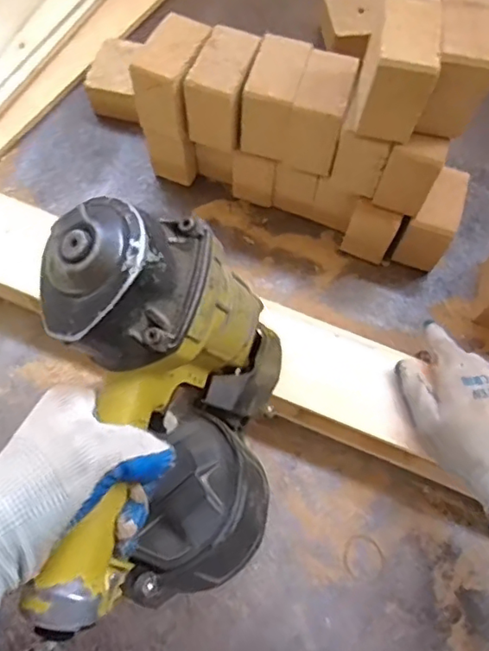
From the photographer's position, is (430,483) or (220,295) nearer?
(220,295)

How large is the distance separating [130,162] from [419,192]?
376 mm

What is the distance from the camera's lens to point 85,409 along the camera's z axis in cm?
34.9

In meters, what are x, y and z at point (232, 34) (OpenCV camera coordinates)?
(-0.011, -0.295, 0.560)

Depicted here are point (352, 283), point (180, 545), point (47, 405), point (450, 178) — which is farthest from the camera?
point (352, 283)

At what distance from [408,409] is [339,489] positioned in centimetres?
11.7

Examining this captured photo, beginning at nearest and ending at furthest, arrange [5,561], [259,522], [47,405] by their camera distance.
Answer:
[5,561] → [47,405] → [259,522]

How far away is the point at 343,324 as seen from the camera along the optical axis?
65.0 centimetres

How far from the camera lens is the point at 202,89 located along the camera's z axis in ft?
1.79

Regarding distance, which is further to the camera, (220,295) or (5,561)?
(220,295)

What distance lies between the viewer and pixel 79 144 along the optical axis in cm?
74.0

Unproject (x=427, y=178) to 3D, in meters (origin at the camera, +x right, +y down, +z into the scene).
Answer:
(0.177, -0.142, 0.530)

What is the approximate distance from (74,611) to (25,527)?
67mm

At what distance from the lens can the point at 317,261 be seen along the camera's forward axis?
67.6 centimetres

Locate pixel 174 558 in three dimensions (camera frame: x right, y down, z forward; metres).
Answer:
(-0.048, 0.160, 0.397)

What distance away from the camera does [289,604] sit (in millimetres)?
546

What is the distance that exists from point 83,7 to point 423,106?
22.82 inches

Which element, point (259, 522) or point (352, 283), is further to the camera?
point (352, 283)

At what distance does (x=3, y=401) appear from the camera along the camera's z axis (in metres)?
0.62

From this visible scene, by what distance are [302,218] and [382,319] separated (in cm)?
16.1

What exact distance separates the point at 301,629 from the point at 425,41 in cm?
53.4

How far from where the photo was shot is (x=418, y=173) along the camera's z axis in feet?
1.74

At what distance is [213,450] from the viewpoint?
1.405 feet
